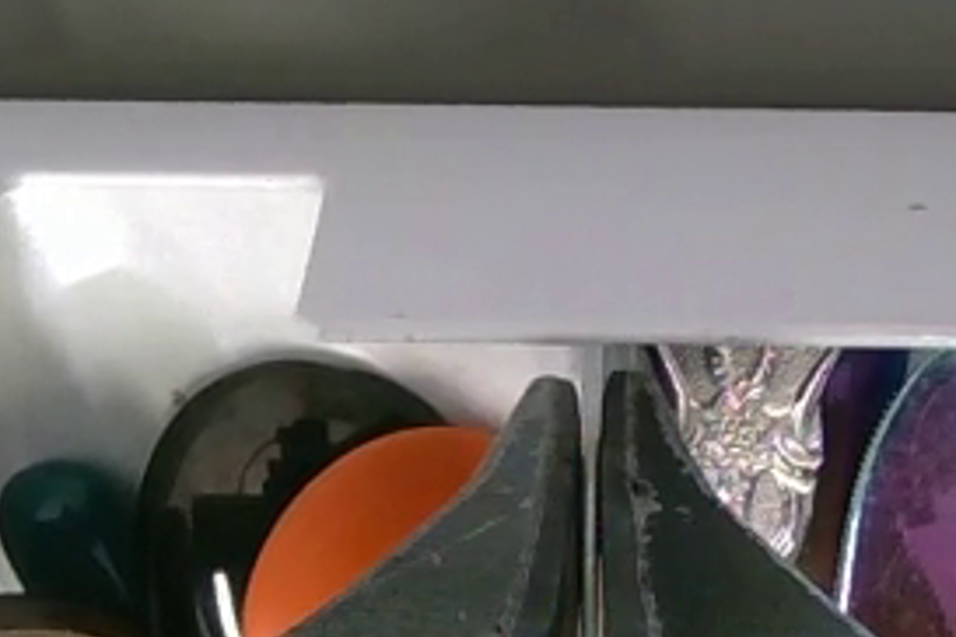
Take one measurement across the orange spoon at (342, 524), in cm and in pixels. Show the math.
True size ~ 3.0 cm
Endpoints: (243, 609), (457, 428)
Apparent size = sqrt((457 - 243)**2 + (609 - 428)**2) = 280 px
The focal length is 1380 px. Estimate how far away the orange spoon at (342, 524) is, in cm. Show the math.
Depth = focal length * true size / apparent size = 1380 * 3.0 / 280 = 14.8 cm
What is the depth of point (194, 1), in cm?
13.4
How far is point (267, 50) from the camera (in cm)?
13.7
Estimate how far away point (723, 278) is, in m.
0.12
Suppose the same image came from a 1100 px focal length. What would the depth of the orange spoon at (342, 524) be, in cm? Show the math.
Depth = focal length * true size / apparent size = 1100 * 3.0 / 280 = 11.8 cm
